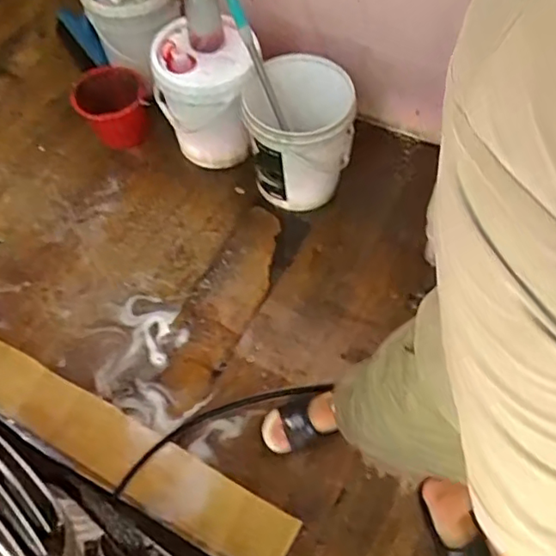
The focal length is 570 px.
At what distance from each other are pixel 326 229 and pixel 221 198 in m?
0.320

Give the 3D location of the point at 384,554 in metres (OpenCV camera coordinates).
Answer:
(0.237, 0.616, 1.259)

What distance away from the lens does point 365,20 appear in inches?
56.27

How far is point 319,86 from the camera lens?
1.495 meters

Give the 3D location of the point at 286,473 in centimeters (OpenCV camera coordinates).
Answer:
(2.0, 46.2, 133.8)

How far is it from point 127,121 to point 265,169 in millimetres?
420

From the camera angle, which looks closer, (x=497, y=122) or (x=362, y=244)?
(x=497, y=122)

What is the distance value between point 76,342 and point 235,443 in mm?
520

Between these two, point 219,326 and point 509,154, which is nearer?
point 509,154

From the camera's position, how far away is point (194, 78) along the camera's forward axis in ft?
4.530

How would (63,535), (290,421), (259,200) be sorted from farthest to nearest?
1. (259,200)
2. (290,421)
3. (63,535)

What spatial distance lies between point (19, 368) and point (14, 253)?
1.086ft

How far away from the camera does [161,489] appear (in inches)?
52.98

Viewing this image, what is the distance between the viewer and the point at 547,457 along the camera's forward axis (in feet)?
0.817

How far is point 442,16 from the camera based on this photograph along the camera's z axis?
1.418 meters

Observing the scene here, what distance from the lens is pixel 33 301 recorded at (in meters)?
1.572

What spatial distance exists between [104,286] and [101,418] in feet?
1.202

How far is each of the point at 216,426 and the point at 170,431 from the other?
0.379 ft

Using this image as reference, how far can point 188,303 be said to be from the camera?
1578mm

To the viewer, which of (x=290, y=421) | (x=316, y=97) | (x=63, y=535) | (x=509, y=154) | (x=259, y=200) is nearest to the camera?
(x=509, y=154)

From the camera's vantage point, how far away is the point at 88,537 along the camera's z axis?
0.868 metres

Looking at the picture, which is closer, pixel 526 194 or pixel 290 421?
pixel 526 194

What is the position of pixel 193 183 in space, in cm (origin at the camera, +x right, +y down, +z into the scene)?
(-25.7, -28.8, 172.0)
